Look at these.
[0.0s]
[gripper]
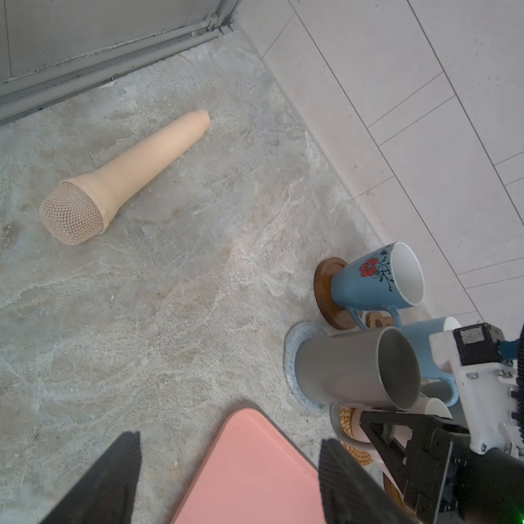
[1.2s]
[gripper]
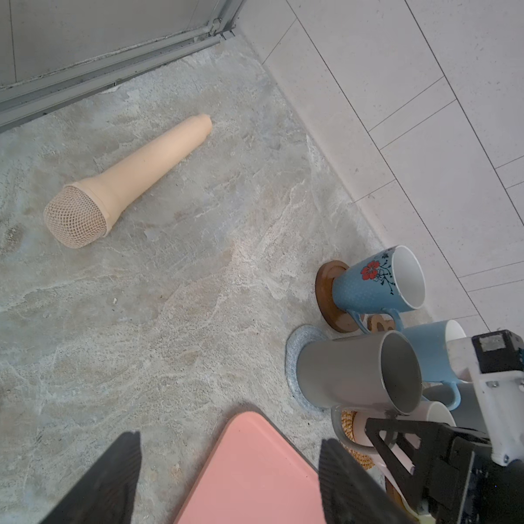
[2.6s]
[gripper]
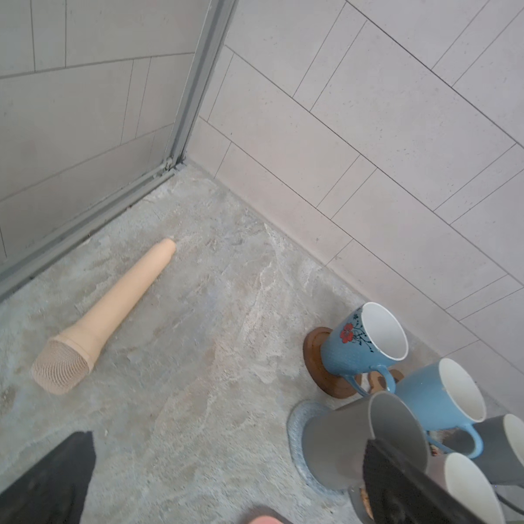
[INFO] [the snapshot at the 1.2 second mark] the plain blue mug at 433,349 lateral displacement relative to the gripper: right: 29.1 cm
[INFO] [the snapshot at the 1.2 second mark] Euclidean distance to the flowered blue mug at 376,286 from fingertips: 35.0 cm
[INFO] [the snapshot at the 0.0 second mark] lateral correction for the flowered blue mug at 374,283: right: 19.3 cm
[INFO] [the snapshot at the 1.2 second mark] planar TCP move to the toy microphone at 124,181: left: 9.6 cm, up: 3.9 cm
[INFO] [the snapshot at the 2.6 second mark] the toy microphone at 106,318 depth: 32.4 cm
